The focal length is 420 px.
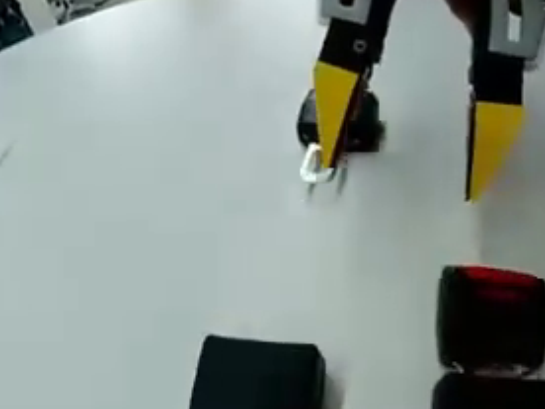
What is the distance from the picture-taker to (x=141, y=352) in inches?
7.81

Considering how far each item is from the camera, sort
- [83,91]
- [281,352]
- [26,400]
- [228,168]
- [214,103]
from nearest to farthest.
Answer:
[281,352], [26,400], [228,168], [214,103], [83,91]

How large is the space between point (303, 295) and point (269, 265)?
2.7cm

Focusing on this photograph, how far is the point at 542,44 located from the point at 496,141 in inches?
2.01

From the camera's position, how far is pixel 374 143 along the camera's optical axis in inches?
10.71

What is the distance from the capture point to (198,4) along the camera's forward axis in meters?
0.566

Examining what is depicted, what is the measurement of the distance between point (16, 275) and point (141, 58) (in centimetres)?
29.8

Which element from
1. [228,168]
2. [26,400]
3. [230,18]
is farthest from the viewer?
[230,18]

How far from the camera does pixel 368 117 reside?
0.265 m

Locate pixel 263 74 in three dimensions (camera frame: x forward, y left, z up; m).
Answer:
(0.366, 0.009, 0.118)

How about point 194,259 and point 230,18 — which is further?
point 230,18

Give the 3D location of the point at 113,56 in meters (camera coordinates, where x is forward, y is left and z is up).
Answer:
(0.492, 0.204, 0.196)

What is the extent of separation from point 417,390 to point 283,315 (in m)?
0.074

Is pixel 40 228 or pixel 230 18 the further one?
pixel 230 18

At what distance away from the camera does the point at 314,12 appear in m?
0.457

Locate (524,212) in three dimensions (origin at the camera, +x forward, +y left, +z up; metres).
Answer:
(0.214, -0.146, 0.000)

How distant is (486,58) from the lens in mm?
156

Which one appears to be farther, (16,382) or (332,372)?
(16,382)

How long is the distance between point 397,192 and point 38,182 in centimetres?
29.4

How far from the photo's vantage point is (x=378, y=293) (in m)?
0.197

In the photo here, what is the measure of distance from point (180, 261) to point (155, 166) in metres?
0.097

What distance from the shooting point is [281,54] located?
0.388 meters

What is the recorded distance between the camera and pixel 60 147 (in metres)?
0.360
